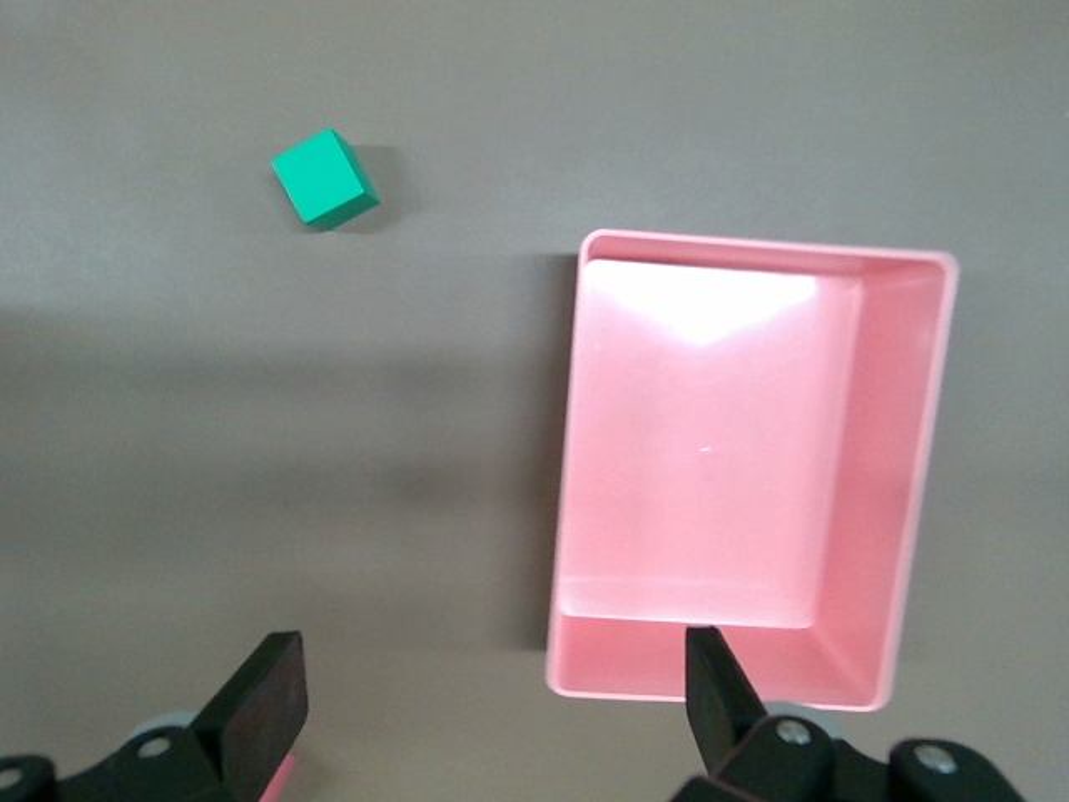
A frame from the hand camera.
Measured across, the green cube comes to 0.06 metres.
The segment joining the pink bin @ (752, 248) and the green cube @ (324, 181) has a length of 0.29 metres.
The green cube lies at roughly 0.45 metres from the camera.
